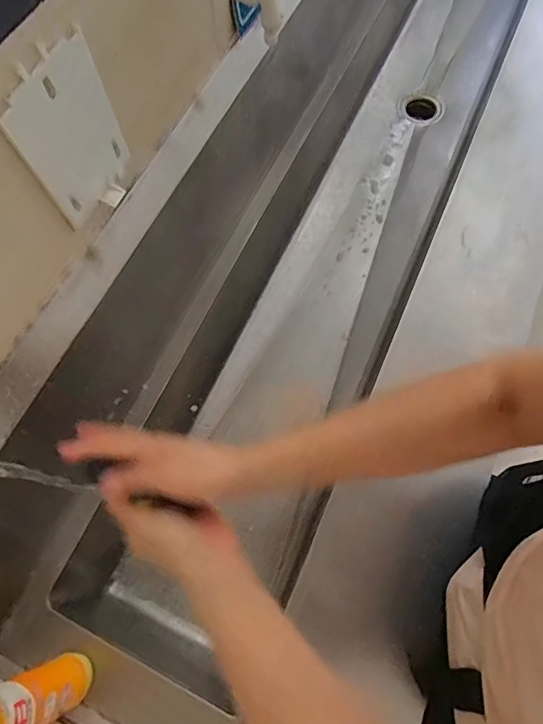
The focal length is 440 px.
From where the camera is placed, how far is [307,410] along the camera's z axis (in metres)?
0.91

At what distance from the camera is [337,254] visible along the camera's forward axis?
1.01m

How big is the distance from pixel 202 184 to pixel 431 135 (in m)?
0.73

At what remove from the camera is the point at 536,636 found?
0.919 feet

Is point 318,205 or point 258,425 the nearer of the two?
point 258,425

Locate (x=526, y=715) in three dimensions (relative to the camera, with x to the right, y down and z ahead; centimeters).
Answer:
(15.6, 21.6, 27.1)

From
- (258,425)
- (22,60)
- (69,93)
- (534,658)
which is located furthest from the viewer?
(258,425)

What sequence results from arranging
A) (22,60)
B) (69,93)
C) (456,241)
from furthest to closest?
1. (456,241)
2. (69,93)
3. (22,60)

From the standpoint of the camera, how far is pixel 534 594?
11.67 inches

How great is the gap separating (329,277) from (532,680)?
0.82m

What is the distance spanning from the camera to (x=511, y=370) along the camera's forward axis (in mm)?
321

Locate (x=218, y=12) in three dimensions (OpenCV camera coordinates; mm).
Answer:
(-67, -441, 554)

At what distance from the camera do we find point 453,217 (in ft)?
2.48

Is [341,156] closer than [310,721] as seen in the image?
No

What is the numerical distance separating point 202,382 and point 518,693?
731mm

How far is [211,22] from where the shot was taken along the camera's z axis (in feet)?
1.82

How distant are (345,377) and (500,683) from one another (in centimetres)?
67.4

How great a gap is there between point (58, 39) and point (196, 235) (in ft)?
1.28

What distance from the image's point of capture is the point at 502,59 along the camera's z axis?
1.08 metres

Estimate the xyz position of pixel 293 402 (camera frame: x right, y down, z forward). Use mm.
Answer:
(44, 82, 905)

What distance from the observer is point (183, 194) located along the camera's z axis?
0.71 meters

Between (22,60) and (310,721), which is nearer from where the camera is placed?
(310,721)

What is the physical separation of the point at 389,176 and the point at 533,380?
89.4 cm
